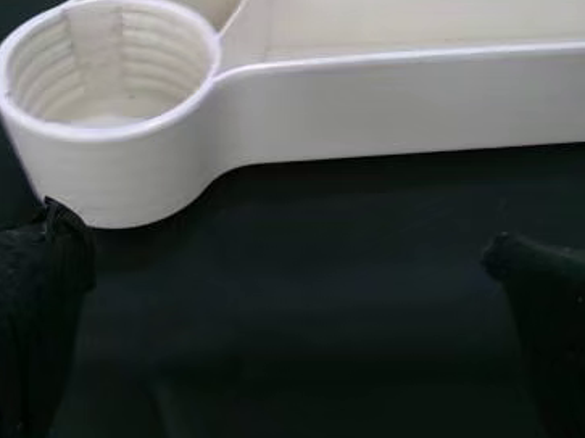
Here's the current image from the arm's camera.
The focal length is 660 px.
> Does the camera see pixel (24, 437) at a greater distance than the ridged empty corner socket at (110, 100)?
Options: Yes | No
No
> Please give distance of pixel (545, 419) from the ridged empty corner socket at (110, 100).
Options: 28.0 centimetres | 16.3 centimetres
16.3 centimetres
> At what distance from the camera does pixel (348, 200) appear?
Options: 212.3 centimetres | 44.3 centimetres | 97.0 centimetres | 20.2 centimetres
20.2 centimetres
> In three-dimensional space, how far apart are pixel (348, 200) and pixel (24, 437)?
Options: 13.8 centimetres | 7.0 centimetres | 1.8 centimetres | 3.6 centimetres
13.8 centimetres
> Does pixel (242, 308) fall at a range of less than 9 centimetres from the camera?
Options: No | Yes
No
